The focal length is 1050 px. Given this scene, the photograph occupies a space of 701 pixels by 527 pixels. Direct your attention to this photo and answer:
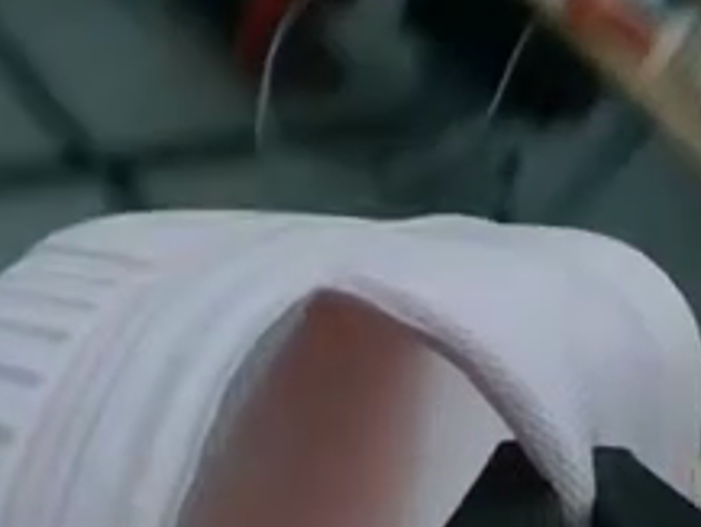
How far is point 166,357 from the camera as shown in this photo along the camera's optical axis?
100 mm

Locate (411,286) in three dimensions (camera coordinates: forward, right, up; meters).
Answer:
(0.101, 0.006, -0.002)

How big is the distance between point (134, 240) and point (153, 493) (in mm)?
35

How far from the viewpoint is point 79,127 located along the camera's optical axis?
244.7 centimetres

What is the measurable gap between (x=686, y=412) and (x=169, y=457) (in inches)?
2.94

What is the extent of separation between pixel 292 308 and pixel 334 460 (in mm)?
36

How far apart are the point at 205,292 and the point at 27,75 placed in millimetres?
2511

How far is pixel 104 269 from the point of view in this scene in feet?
0.369

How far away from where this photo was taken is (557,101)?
2.820 m

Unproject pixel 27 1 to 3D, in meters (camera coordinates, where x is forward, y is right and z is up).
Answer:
(2.709, -0.780, 0.637)

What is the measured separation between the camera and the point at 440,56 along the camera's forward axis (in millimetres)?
2807

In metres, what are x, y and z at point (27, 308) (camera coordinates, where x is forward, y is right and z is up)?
(0.109, -0.032, -0.005)

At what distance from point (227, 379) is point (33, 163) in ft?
7.463

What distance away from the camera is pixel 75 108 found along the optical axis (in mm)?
2492

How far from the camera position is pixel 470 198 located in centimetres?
320.3

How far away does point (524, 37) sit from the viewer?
8.485 feet

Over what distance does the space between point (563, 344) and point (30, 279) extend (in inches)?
2.18

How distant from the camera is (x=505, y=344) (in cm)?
9.5
